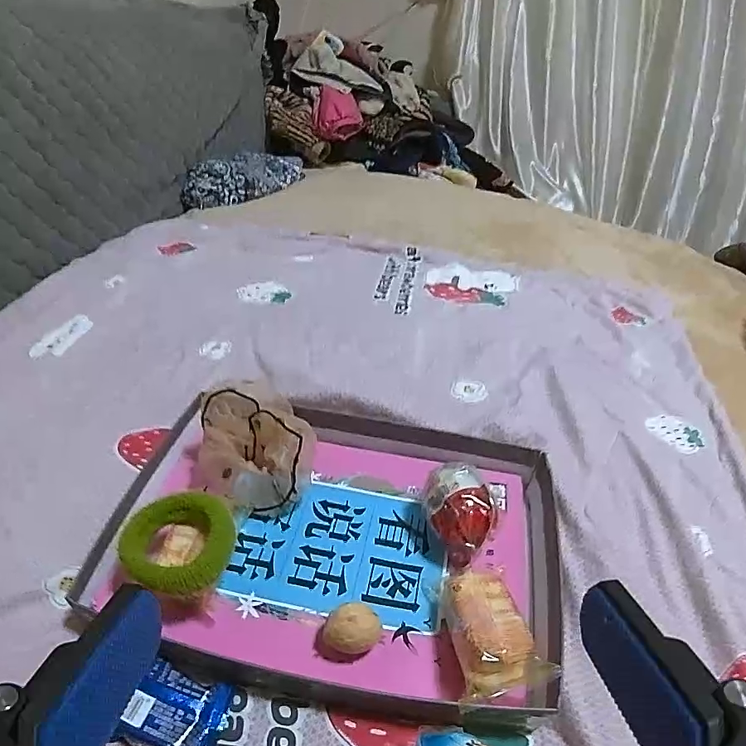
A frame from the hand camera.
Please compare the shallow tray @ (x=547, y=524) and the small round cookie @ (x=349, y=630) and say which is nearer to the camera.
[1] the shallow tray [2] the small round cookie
2
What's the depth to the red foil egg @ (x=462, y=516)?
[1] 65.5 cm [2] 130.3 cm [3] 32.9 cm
3
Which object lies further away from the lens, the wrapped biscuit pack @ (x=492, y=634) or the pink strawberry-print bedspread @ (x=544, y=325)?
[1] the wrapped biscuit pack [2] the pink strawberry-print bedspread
2
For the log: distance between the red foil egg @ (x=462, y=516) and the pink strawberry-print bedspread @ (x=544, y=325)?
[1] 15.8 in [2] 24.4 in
1
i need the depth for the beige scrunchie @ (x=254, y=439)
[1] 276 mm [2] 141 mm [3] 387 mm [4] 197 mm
3
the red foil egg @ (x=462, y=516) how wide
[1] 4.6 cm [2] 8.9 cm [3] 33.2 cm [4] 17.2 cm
1
